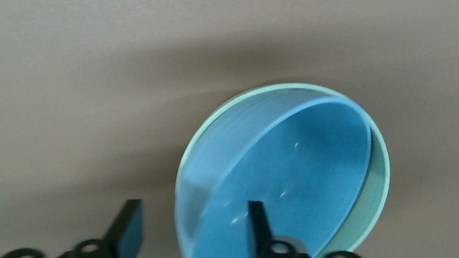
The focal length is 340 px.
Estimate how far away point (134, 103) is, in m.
0.243
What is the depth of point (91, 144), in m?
0.247
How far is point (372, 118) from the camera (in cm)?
26.3
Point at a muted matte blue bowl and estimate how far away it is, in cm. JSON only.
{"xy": [285, 195], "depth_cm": 25.9}
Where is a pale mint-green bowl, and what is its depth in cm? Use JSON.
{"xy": [380, 171], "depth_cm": 22.6}
